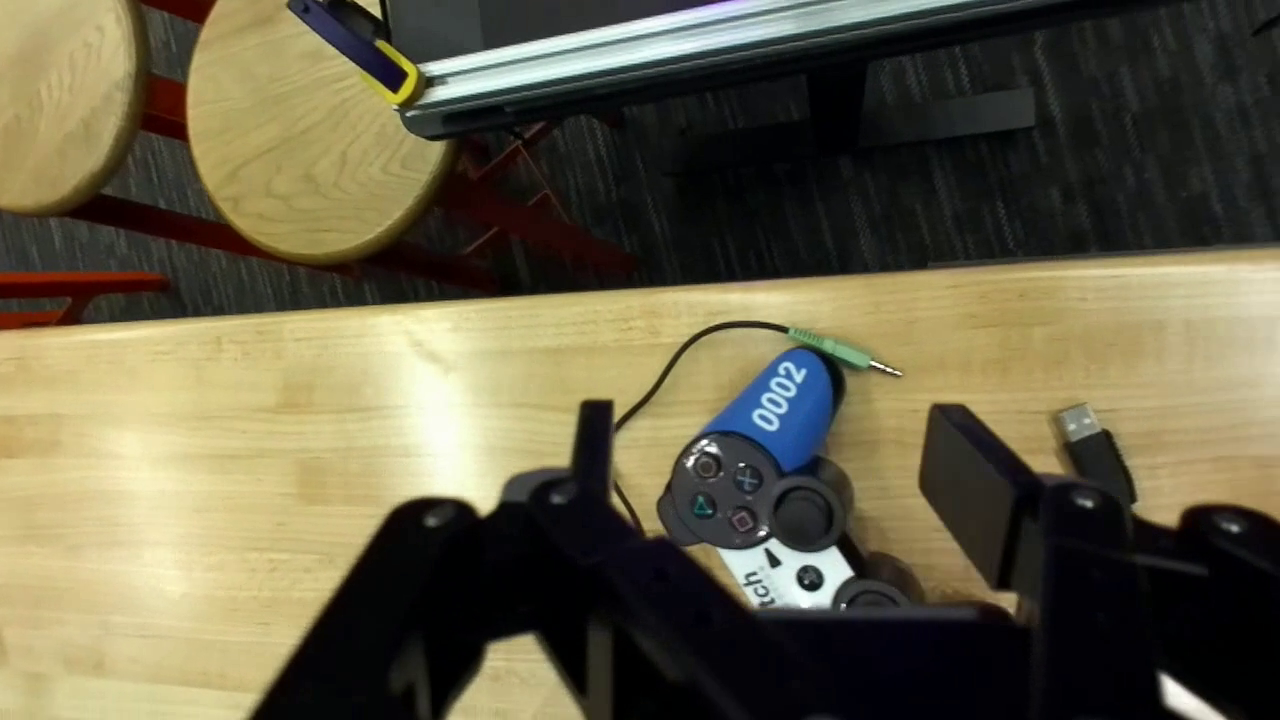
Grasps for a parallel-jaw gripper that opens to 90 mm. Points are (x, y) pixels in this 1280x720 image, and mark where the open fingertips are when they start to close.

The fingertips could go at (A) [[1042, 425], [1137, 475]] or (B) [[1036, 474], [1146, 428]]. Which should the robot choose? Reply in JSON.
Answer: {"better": "B", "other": "slips"}

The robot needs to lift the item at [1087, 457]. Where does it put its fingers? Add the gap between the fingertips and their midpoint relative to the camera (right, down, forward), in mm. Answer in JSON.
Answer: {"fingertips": [[1039, 468], [1140, 431]], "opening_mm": 39, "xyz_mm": [179, 36, 293]}

